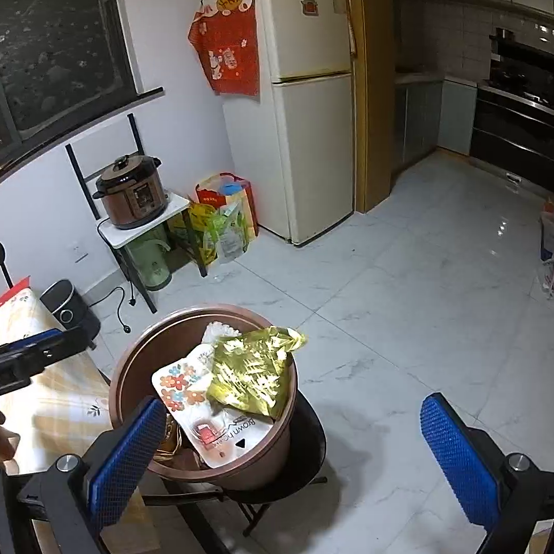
(1) Does the pressure cooker fail to be farther from the lens than the gold foil wrapper?
a) yes
b) no
Solution: b)
(2) If fog creeps into the image from the top edge, which of the gold foil wrapper or the pressure cooker is swallowed first?
a) the gold foil wrapper
b) the pressure cooker
Solution: b)
(3) With only a small cloth at hand, which would be easier to cover completely, the gold foil wrapper or the pressure cooker?
a) the pressure cooker
b) the gold foil wrapper
Solution: b)
(4) In a horizontally flipped copy of this photo, which side would the gold foil wrapper be on compared with the pressure cooker, left or right?
a) left
b) right
Solution: a)
(5) If the photo were read like a map with north at the top, which of the pressure cooker or the gold foil wrapper would be further south?
a) the pressure cooker
b) the gold foil wrapper
Solution: b)
(6) Which side of the gold foil wrapper would I tap, left or right as seen in the image, to move it closer to the pressure cooker?
a) right
b) left
Solution: a)
